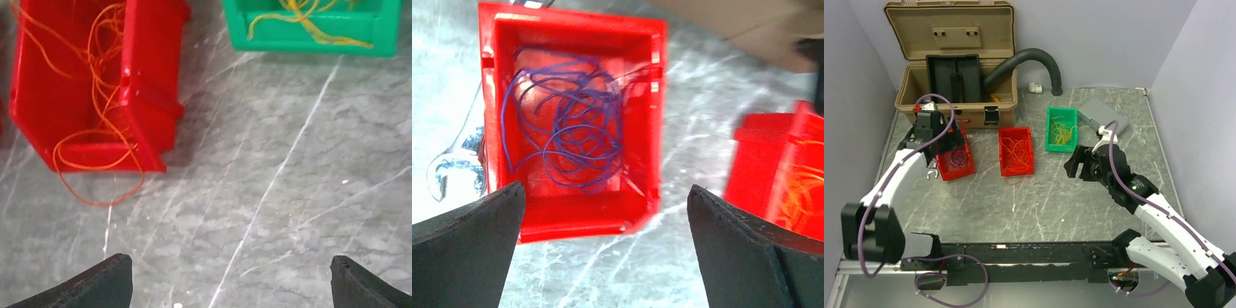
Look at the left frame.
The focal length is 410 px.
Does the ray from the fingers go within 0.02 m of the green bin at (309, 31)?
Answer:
no
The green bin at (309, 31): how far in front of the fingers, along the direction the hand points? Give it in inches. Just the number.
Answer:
7.4
